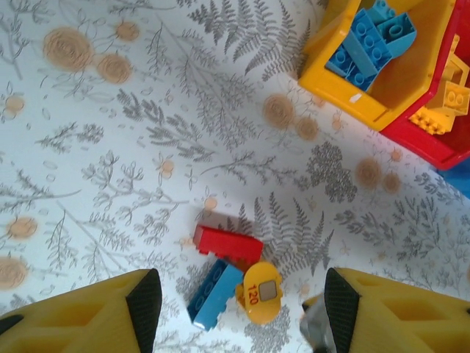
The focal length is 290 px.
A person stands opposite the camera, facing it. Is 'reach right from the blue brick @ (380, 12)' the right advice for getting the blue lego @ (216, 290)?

Yes.

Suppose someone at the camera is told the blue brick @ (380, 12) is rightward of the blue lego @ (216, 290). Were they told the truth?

Yes.

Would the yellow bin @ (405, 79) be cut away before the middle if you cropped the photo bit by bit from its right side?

Yes.

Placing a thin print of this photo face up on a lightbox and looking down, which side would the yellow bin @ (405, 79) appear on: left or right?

Right.

